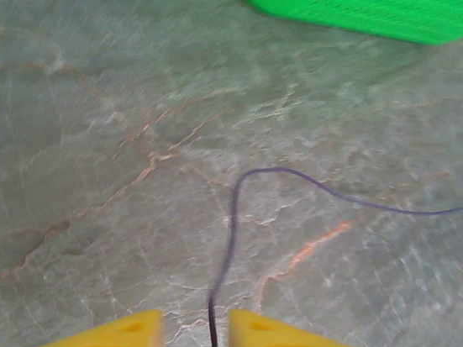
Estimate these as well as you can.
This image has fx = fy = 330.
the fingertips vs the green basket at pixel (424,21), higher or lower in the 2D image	lower
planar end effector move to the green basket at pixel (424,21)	right 5.7 inches; up 3.3 inches
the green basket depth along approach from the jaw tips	6.7 inches
